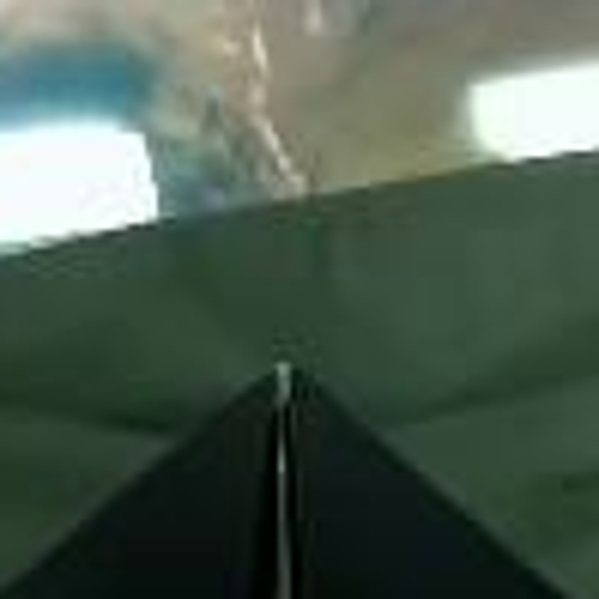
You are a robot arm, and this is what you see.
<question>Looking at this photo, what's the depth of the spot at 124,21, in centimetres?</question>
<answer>42.8 centimetres</answer>
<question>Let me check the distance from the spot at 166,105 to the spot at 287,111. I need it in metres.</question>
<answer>0.046 metres</answer>
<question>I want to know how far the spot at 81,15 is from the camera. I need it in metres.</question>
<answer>0.419 metres</answer>
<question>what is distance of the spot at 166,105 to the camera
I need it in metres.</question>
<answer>0.433 metres</answer>
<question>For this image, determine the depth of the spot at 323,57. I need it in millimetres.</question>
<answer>475 millimetres</answer>
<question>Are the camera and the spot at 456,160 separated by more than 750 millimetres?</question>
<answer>nope</answer>
